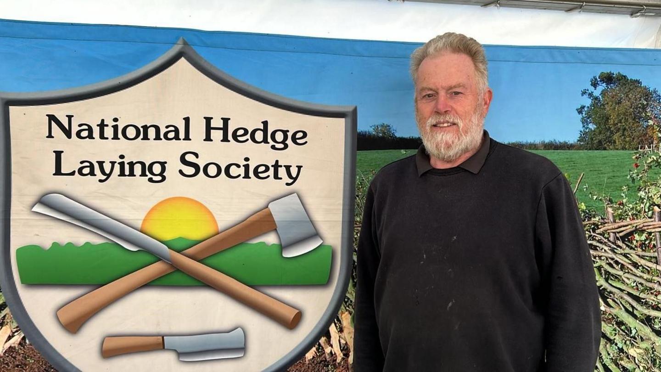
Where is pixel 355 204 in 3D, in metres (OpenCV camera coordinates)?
(0.09, 0.07, 1.86)

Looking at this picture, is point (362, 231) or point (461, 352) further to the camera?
point (362, 231)

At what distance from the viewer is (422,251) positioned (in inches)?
56.1

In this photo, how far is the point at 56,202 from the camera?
66.4 inches

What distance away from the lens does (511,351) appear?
53.3 inches

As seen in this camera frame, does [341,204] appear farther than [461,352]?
Yes

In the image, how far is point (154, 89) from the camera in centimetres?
171

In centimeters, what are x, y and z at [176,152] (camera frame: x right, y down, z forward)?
(-54, -12, 173)

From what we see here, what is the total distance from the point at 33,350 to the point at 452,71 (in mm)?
1703

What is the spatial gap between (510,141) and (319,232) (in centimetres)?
82

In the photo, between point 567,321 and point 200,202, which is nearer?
point 567,321

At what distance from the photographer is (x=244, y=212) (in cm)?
178

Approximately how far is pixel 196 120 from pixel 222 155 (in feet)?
0.50

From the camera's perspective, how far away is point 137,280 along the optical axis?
172cm

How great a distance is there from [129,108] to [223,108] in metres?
0.32

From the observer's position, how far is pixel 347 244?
1.84m

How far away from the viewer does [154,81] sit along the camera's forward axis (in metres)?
1.71

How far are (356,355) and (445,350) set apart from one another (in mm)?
387

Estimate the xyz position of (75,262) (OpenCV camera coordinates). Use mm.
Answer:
(-884, 265, 1702)

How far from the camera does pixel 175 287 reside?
1742 mm

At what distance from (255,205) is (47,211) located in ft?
2.31
